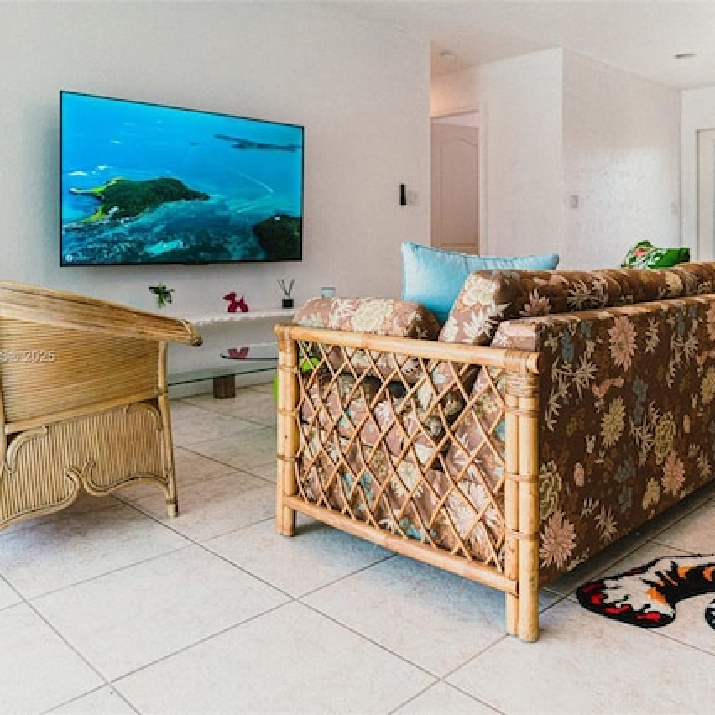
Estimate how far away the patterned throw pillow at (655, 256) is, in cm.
269.9
